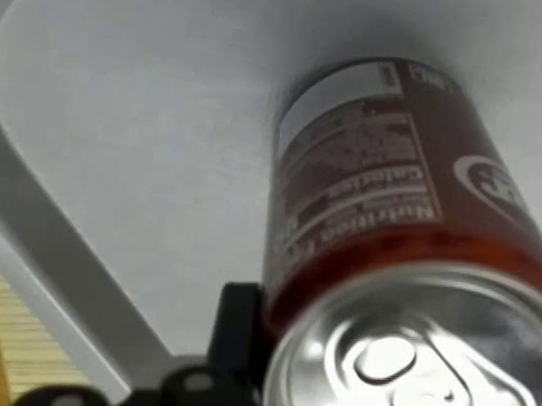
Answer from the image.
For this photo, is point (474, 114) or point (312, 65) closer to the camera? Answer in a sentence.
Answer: Comparing how far point (474, 114) and point (312, 65) are from the camera, the nearer is point (474, 114).
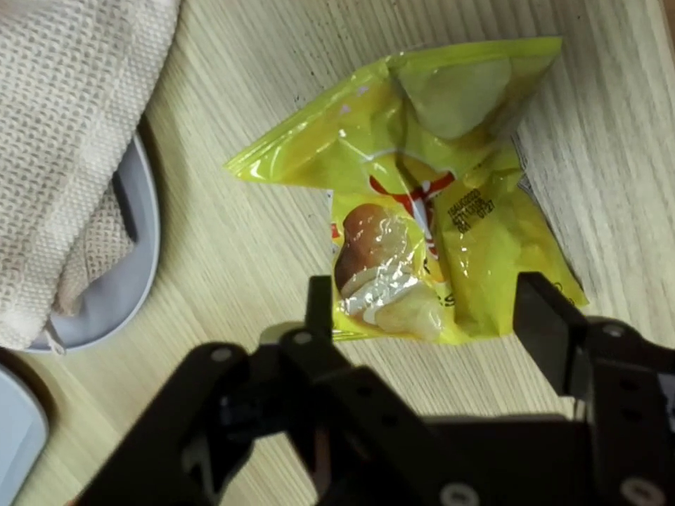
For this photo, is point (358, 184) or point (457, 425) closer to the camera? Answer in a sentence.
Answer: Comparing how far point (358, 184) and point (457, 425) are from the camera, the nearer is point (457, 425).
